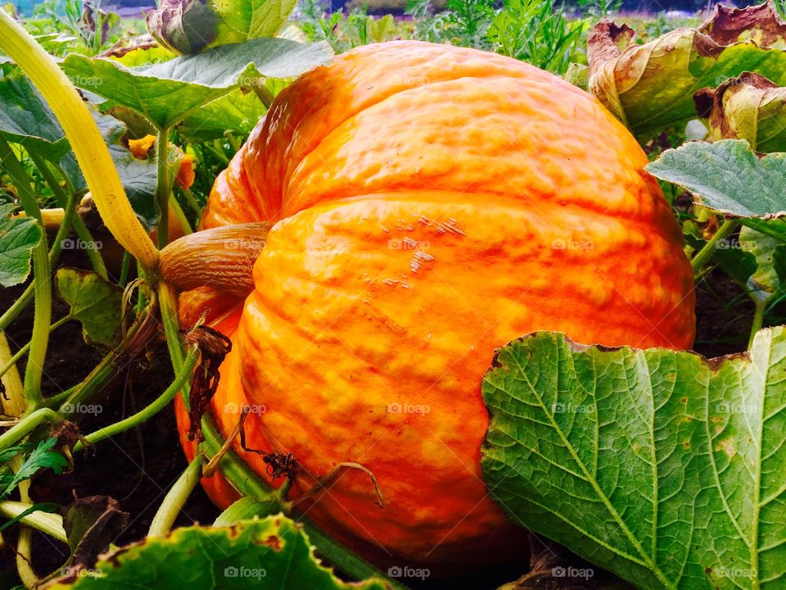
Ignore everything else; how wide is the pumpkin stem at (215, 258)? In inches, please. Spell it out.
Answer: two inches
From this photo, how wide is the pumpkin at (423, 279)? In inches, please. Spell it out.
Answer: fifteen inches
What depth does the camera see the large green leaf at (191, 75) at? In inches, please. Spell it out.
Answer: thirty-four inches
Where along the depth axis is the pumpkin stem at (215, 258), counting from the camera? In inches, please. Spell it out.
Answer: thirty-four inches
